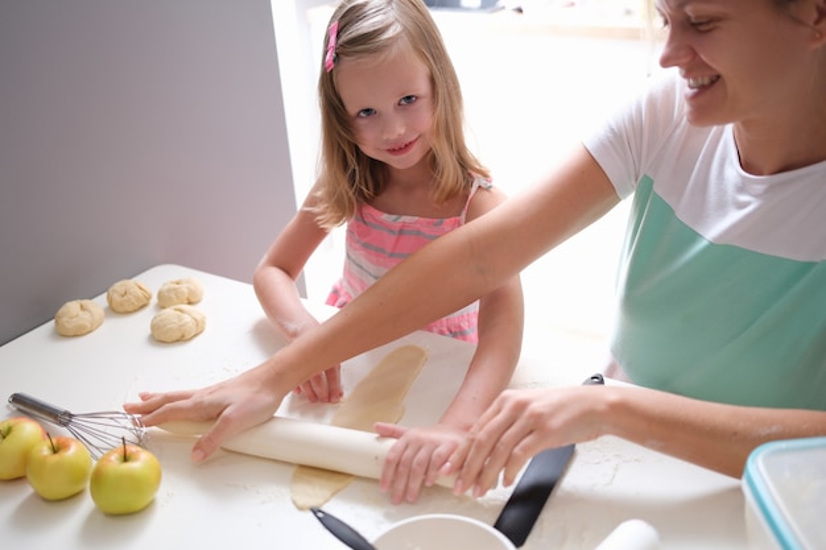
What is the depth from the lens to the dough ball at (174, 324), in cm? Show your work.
Edges: (150, 327), (206, 320)
Physical size across the line of sight ≈ 9.4 cm
Size in pixels = sqrt((206 - 150)^2 + (327 - 320)^2) = 56 px
Focal length ≈ 730 px
Depth = focal length * physical size / size in pixels = 730 * 9.4 / 56 = 122.5 cm
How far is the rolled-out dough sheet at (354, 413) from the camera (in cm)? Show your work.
Edges: (420, 347), (295, 505)
Physical size across the line of sight ≈ 28.2 cm
Size in pixels = sqrt((420 - 295)^2 + (505 - 347)^2) = 201 px
Depth = focal length * physical size / size in pixels = 730 * 28.2 / 201 = 102.4 cm
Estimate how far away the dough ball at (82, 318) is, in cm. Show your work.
Edges: (54, 318), (104, 318)
Physical size across the line of sight ≈ 8.7 cm
Size in pixels = 104 - 54 = 50 px
Depth = focal length * physical size / size in pixels = 730 * 8.7 / 50 = 127.0 cm
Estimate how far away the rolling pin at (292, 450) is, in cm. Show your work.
Edges: (161, 424), (382, 465)
Physical size across the line of sight ≈ 28.3 cm
Size in pixels = sqrt((382 - 161)^2 + (465 - 424)^2) = 225 px
Depth = focal length * physical size / size in pixels = 730 * 28.3 / 225 = 91.8 cm
